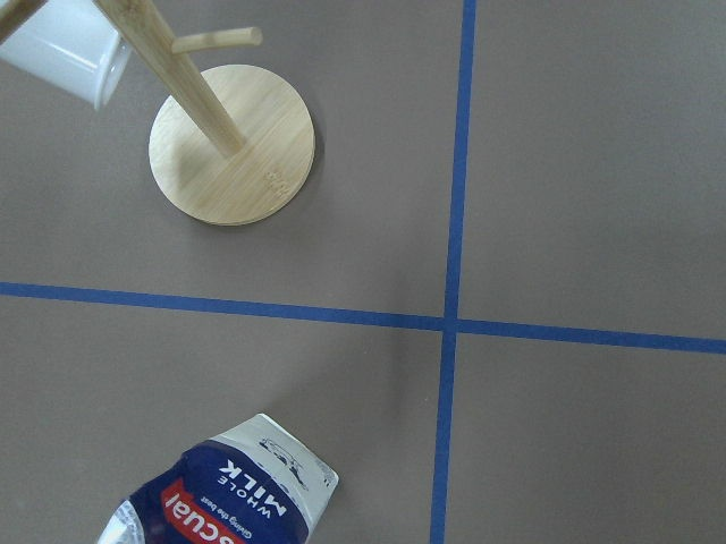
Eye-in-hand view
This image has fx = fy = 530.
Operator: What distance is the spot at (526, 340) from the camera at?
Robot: 15.1 inches from the camera.
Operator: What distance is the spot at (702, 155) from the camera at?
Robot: 15.5 inches from the camera.
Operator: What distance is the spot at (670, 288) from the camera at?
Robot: 15.0 inches from the camera.
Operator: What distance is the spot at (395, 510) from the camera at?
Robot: 14.7 inches from the camera.
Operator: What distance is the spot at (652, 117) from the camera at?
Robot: 15.8 inches from the camera.
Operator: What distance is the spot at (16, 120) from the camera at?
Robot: 17.2 inches from the camera.
